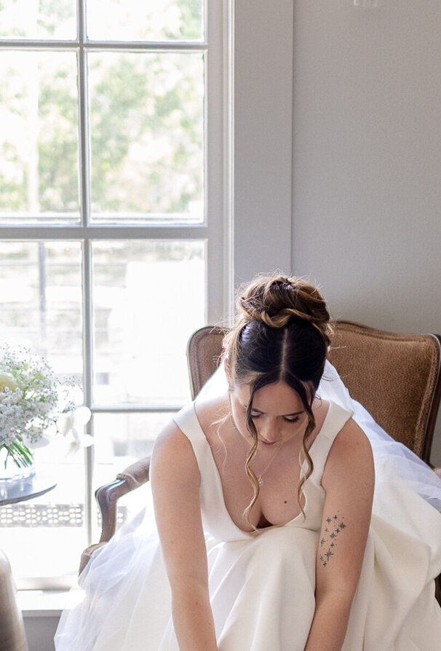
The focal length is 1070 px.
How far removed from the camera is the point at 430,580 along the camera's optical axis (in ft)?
6.95

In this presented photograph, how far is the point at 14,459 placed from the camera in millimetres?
2582

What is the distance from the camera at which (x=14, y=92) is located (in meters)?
2.92

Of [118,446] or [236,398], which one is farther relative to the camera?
[118,446]

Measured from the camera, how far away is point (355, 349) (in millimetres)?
2779

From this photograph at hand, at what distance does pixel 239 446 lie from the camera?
2.10m

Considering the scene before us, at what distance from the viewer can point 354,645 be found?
6.81 feet

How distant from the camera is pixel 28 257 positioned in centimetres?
296

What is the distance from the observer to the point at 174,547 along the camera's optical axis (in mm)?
2018

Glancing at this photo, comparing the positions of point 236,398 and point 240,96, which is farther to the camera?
point 240,96

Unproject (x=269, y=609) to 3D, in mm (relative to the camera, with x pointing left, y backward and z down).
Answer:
(-89, -1906, 515)

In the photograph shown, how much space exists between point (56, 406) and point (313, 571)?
2.76 ft

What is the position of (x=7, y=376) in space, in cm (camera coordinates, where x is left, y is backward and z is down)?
(49, -249, 12)

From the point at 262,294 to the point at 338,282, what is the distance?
99 cm

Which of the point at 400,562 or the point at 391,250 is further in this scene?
the point at 391,250

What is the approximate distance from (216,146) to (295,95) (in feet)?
0.86

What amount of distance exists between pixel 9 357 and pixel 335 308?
0.89 metres

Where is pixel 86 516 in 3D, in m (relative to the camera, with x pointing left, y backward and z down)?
(0.38, -3.05, 0.55)

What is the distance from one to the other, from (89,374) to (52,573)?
59 cm

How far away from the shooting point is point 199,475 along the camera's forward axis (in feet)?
6.80

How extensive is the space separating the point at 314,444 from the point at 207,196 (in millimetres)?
1080
